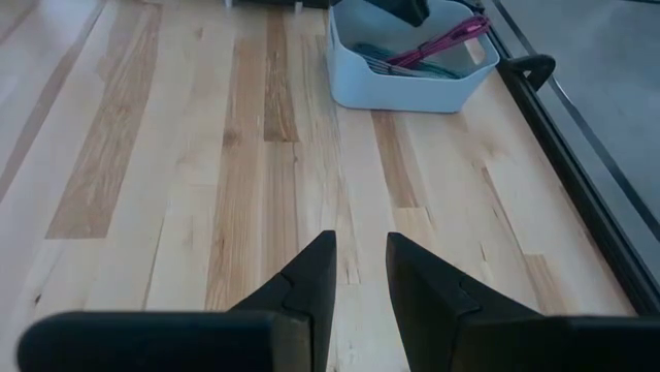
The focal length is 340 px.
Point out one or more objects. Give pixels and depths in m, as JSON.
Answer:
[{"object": "table", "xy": [207, 155], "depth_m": 0.349}]

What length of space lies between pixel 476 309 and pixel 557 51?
9.853 feet

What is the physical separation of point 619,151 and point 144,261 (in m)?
2.38

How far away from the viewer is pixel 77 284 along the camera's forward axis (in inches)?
10.35

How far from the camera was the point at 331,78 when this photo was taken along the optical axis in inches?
16.29

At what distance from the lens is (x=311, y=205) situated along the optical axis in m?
0.34

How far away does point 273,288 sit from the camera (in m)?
0.07

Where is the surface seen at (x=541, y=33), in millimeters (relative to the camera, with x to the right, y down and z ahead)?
(1592, -1157, 2515)

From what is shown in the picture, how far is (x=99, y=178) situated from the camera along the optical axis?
315mm

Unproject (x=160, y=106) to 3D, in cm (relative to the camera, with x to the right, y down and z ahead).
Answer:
(-18.8, -9.0, 37.4)

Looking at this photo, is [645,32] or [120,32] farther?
[645,32]

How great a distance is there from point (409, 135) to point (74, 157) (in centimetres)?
35.6

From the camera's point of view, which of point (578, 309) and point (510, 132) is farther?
point (510, 132)

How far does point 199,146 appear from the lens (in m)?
0.35

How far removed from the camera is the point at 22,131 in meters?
0.33

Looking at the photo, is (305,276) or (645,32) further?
(645,32)

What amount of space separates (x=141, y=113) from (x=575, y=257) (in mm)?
487

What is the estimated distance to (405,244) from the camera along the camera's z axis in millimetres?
96
